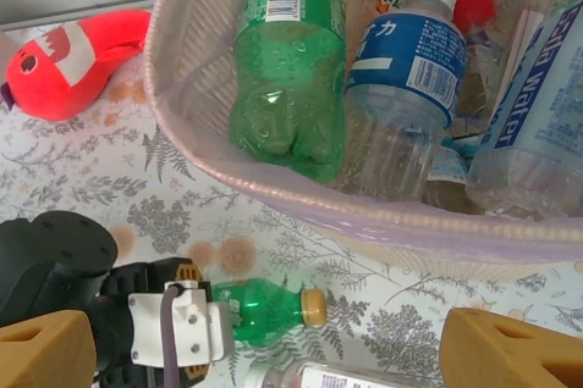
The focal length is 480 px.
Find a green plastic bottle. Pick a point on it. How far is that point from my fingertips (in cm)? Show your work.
Where the fingertips would meet: at (267, 334), depth ≈ 9.4 cm
Green plastic bottle: at (269, 309), depth ≈ 40.7 cm
Ahead = object depth - fingertip depth = 40.7 - 9.4 = 31.3 cm
Right of the fingertips ≈ 0.4 cm
Down from the fingertips ≈ 9.3 cm
Total distance = √(ahead² + right² + down²) = √(31.3² + 0.4² + 9.3²) = 32.7 cm
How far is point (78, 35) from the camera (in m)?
0.573
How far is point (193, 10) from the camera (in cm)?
24.4
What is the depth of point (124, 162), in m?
0.581
